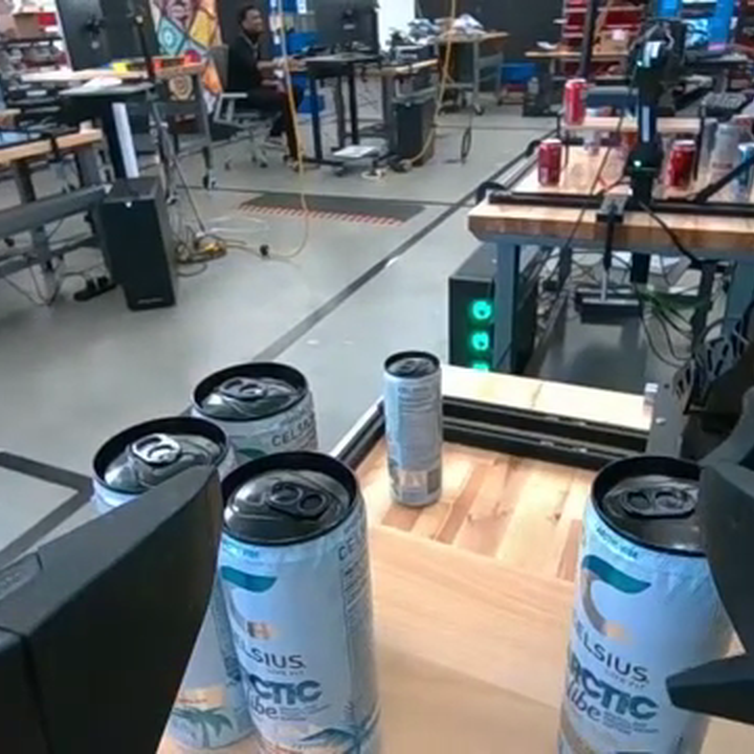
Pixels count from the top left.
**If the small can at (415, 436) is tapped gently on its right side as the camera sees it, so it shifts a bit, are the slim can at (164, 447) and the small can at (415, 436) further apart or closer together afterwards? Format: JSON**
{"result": "closer together"}

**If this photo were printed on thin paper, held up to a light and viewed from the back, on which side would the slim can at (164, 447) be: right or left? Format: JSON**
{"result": "right"}

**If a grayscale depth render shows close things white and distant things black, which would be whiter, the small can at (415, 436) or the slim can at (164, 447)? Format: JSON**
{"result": "the slim can"}

